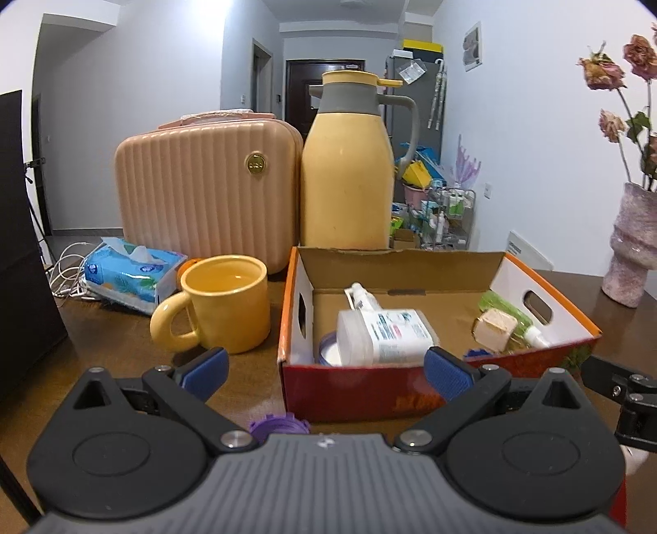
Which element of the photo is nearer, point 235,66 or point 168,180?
point 168,180

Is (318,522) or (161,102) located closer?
(318,522)

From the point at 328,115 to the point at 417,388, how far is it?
354 millimetres

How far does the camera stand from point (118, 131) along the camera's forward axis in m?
2.351

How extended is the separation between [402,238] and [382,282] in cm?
186.5

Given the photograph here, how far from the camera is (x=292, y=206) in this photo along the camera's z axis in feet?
1.413

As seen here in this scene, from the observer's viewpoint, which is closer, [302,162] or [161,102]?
[302,162]

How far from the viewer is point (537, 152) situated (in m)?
1.070

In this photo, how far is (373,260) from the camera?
0.423 metres

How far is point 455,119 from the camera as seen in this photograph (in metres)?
2.184

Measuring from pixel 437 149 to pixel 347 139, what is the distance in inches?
107.43

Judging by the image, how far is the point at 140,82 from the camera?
6.991 ft

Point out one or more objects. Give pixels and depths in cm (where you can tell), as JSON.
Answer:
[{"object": "white labelled bottle", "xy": [383, 334], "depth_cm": 25.8}, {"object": "purple ridged cap", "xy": [278, 427]}, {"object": "cream plug cube", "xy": [494, 328], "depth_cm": 31.5}, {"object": "yellow mug", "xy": [221, 302], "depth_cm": 28.7}, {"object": "open cardboard box", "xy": [361, 390], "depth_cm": 21.9}, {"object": "yellow thermos jug", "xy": [349, 171], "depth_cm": 39.5}]

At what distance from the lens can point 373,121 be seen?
0.388 m

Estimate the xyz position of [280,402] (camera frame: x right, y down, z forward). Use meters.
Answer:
(-0.043, 0.118, 0.262)

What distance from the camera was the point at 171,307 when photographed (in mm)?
274

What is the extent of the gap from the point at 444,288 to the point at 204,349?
1.143 feet

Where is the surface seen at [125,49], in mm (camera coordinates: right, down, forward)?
(-2035, -2271, 1953)
